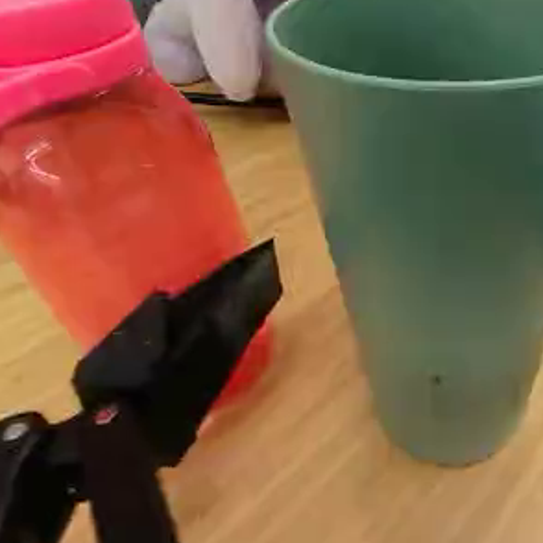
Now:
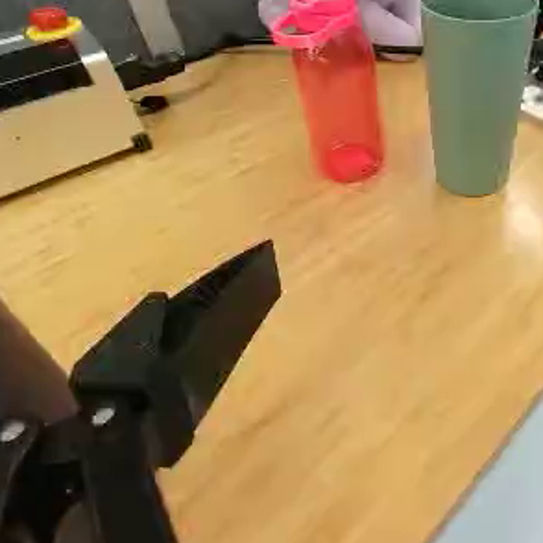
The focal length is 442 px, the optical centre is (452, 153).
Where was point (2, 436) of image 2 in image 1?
on the gripper
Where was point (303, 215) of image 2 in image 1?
hidden
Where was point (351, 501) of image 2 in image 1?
out of view
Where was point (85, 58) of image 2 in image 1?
out of view
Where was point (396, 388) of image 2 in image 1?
out of view
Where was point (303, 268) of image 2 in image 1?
out of view
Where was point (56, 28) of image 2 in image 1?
out of view
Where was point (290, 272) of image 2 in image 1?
out of view
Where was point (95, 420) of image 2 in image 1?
on the gripper
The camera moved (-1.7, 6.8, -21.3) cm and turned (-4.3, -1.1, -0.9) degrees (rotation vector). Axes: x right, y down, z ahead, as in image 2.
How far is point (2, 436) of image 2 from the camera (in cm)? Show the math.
Match in image 1: it moves with the camera, so can't triangulate
Estimated depth ≈ 9.7 cm
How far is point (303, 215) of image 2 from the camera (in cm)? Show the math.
Match in image 1: hidden, so can't triangulate
Estimated depth ≈ 37.3 cm
